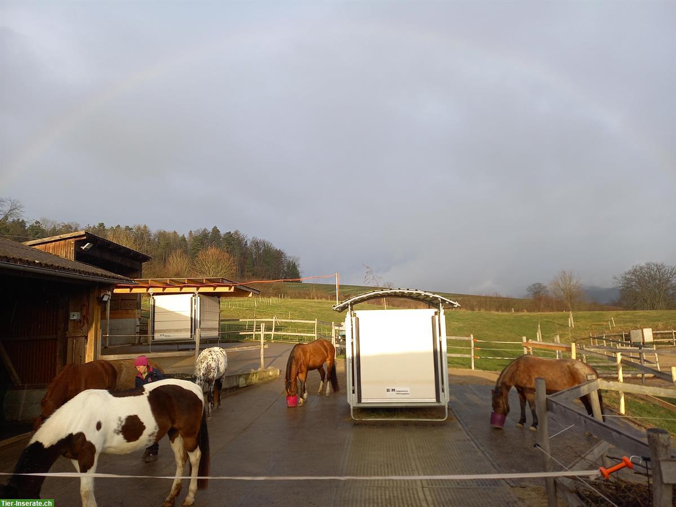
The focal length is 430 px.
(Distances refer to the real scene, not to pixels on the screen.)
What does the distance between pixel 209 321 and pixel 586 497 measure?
17.8m

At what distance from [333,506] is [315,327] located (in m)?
19.6

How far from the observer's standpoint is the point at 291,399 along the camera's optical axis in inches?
429

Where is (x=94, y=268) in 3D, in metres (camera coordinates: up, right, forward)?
(-0.41, -6.66, 11.71)

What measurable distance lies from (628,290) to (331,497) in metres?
70.3

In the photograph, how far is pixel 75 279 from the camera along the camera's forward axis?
29.7 ft

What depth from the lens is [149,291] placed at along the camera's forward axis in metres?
17.7

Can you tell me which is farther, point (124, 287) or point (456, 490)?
point (124, 287)

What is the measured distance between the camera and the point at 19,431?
335 inches

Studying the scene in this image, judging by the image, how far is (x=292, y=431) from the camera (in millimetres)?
8500

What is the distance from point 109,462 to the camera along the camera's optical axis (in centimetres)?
659

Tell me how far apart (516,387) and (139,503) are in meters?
6.92

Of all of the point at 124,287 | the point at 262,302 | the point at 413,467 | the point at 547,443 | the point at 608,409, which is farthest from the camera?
the point at 262,302

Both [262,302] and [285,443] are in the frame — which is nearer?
[285,443]

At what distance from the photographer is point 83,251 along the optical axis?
1869 centimetres

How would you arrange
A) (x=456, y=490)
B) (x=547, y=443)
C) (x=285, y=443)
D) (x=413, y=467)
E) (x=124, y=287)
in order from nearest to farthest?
(x=547, y=443) < (x=456, y=490) < (x=413, y=467) < (x=285, y=443) < (x=124, y=287)

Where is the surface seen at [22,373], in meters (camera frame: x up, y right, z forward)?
(-2.86, -7.55, 10.22)

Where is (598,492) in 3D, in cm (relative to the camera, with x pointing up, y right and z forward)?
(-187, 205, 336)

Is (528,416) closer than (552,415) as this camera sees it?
No

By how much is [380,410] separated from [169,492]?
6.01m

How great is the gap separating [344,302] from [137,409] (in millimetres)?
5530

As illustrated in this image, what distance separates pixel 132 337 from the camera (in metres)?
20.6

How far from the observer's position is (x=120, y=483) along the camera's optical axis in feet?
18.5
